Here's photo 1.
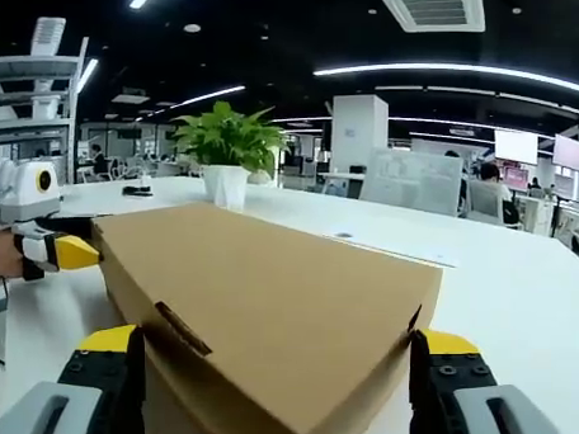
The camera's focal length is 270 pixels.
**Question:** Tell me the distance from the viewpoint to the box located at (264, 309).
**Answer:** 110 mm.

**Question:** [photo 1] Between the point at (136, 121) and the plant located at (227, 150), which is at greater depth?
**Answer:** The point at (136, 121).

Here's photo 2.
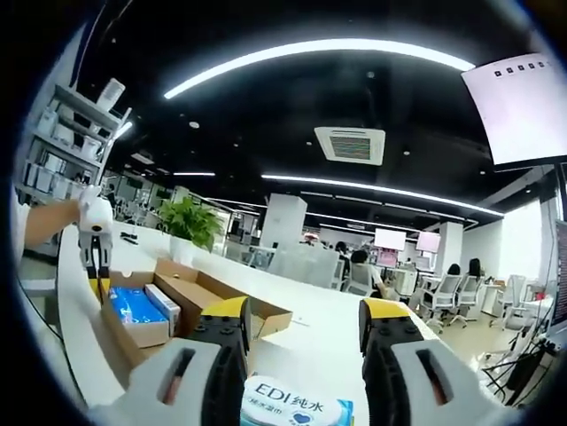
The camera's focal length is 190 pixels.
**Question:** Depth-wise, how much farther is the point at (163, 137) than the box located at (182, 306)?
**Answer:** 2867 mm.

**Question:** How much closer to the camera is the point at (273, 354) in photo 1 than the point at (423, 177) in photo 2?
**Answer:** 2704 mm.

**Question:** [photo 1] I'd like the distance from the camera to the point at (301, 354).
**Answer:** 84 mm.

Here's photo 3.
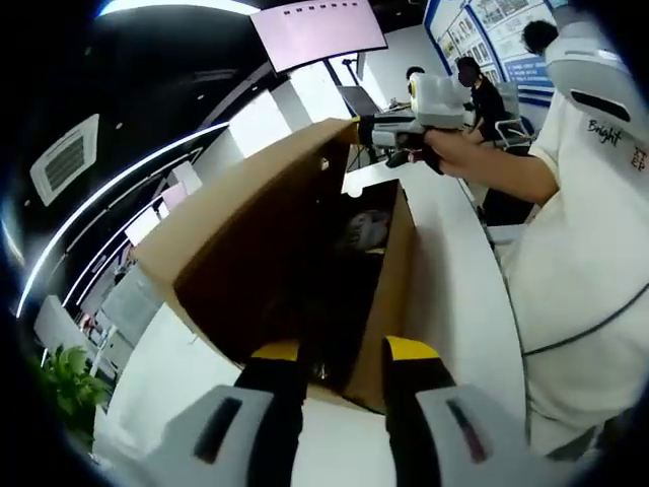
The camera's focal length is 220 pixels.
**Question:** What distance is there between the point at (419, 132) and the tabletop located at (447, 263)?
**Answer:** 174 mm.

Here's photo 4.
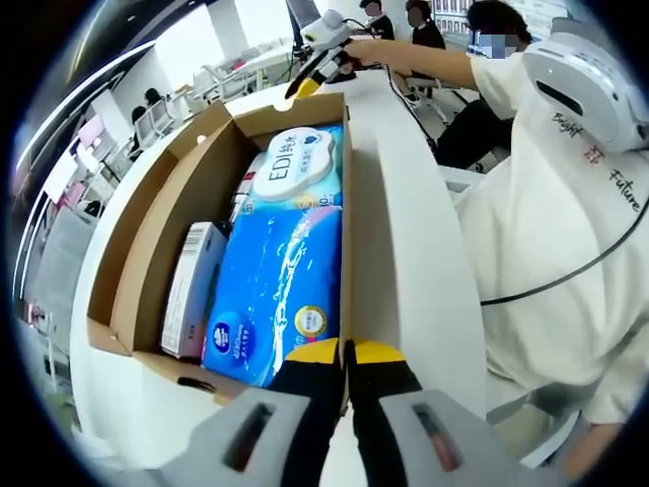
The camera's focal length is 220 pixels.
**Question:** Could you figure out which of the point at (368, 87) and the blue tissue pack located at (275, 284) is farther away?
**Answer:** The point at (368, 87).

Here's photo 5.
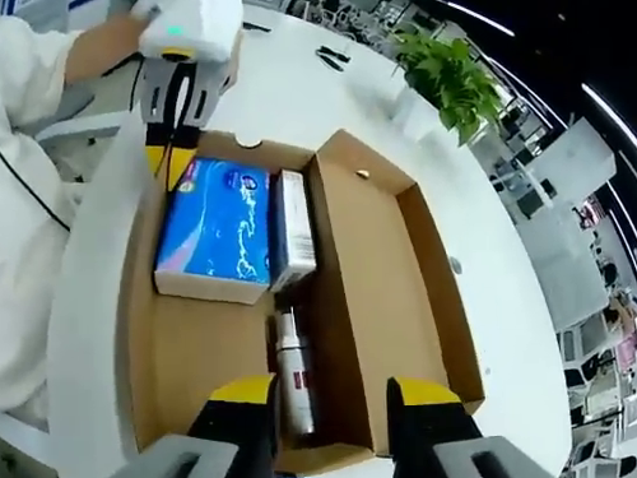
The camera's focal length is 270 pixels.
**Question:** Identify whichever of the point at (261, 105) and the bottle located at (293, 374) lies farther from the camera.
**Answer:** The point at (261, 105).

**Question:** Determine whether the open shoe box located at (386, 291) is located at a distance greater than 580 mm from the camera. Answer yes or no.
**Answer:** No.

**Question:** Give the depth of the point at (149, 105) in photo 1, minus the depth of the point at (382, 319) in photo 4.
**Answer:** 4732 mm.

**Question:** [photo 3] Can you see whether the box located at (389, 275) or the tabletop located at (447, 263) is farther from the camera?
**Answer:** The tabletop.

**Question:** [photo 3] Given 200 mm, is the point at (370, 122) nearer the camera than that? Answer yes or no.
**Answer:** No.

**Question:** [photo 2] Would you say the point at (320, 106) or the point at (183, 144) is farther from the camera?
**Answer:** The point at (183, 144).

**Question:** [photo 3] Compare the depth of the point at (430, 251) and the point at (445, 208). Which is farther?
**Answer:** The point at (445, 208).

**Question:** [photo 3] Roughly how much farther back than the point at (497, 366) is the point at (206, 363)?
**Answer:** 168 mm.

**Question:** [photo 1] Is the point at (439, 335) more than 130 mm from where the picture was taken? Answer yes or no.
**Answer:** No.

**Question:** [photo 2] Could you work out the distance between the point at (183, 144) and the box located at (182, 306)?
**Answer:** 4349 mm.

